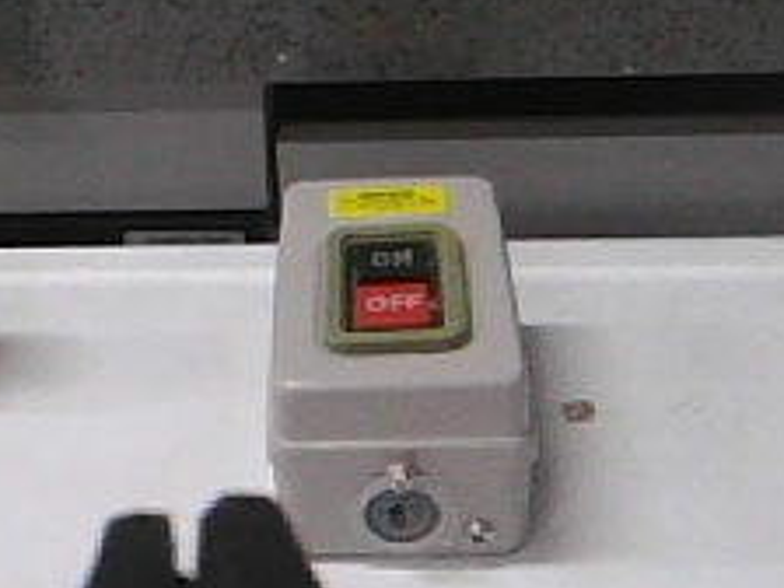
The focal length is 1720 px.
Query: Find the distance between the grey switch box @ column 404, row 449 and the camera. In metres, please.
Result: approximately 0.378 metres
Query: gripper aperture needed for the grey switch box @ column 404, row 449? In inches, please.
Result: approximately 2.2 inches
